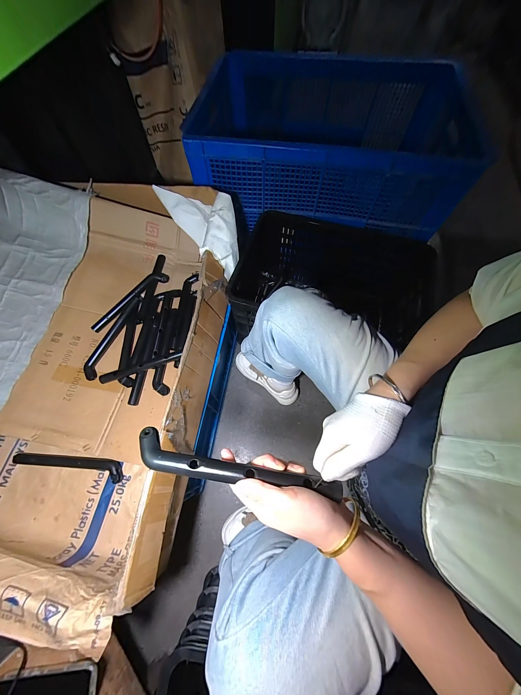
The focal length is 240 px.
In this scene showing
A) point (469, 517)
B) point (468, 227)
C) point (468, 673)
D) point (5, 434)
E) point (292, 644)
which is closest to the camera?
point (469, 517)

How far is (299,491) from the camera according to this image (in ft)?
0.844

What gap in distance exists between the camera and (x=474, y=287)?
0.313 meters

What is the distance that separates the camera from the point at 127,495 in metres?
0.526

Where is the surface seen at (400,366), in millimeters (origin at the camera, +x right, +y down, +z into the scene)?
(170, 23, 292)

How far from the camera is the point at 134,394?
601mm

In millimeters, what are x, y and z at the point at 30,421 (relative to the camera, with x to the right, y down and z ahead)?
(-532, 172, 560)

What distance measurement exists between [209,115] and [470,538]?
1.136 m

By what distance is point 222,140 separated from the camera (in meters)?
0.599

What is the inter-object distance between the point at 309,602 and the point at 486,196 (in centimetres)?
165.8

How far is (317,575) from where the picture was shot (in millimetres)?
339

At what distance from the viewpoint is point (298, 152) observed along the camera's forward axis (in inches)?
23.65

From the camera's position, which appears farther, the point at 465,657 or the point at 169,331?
the point at 169,331

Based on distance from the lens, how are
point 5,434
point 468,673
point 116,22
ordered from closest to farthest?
point 468,673 → point 5,434 → point 116,22

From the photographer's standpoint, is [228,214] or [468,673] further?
[228,214]

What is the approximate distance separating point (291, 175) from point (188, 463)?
74.4 cm

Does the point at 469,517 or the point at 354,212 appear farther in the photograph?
the point at 354,212

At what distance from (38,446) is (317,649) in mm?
645

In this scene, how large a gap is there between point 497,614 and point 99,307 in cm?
85.8

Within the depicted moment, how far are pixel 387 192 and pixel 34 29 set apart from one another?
0.869m

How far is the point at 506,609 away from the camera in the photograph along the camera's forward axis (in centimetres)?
14.6

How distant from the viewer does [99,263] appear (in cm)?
70.5

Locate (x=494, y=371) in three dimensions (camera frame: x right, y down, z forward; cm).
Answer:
(19.0, 1.9, 19.6)
